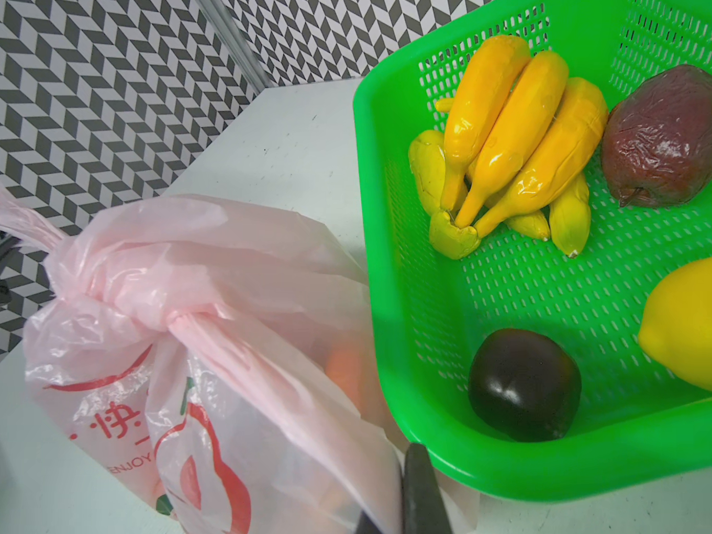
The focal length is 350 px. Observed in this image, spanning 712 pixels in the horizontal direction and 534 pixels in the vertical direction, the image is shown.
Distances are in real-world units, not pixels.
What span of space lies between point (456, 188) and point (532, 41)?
18.9cm

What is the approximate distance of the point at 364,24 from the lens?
0.544 metres

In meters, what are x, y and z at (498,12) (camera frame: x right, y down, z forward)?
(0.132, -0.218, 0.308)

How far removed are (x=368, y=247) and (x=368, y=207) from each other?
0.116ft

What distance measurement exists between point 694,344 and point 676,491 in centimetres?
7.2

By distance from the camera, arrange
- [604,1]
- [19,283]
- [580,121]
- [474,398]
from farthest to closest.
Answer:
[19,283] > [604,1] > [580,121] > [474,398]

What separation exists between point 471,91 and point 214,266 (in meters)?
0.195

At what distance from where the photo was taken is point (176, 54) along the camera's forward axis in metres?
0.708

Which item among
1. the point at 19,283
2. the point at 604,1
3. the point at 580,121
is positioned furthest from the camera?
the point at 19,283

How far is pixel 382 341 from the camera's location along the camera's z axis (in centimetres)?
17.0

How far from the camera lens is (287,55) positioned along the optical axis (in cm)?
69.0

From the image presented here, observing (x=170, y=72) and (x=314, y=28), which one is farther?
(x=170, y=72)

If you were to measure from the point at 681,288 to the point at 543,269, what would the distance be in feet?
0.304

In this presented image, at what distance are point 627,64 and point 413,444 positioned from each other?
351 millimetres

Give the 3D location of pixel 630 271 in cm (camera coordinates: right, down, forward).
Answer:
(18.2, 0.3, 21.4)

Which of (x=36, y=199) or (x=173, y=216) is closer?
(x=173, y=216)

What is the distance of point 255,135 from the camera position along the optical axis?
25.92 inches

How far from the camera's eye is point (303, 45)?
64.9cm

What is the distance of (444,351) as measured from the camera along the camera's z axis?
204 mm

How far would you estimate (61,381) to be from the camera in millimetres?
147

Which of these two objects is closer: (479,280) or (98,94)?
(479,280)

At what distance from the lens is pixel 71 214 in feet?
2.093

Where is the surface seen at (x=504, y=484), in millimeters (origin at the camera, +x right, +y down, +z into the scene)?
(52, 70, 116)
